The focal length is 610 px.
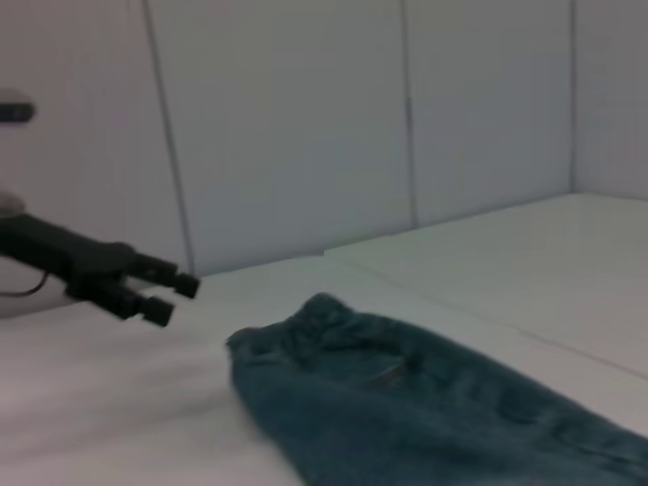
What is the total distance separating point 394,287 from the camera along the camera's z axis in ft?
2.505

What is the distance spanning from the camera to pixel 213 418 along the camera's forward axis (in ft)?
1.586

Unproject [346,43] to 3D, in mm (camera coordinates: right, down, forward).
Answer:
(24, -299, 914)

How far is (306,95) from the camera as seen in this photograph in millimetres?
901

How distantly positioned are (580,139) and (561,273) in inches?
20.13

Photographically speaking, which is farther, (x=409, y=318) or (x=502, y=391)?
(x=409, y=318)

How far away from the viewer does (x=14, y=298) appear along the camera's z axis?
2.556ft

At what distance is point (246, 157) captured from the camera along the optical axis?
34.58 inches

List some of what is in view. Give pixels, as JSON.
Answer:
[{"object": "shorts", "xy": [405, 405]}]

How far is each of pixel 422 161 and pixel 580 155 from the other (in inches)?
14.31

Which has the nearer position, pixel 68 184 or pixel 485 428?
pixel 485 428

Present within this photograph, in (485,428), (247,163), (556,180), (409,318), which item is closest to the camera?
(485,428)

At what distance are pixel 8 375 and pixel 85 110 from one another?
13.32 inches

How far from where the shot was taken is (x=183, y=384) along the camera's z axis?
54.6 cm

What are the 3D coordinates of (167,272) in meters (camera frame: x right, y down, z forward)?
(-0.149, 0.026, 0.560)

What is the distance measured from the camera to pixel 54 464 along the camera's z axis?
0.439 meters

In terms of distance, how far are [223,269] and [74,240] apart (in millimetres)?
390

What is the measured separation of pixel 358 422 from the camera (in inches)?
16.32
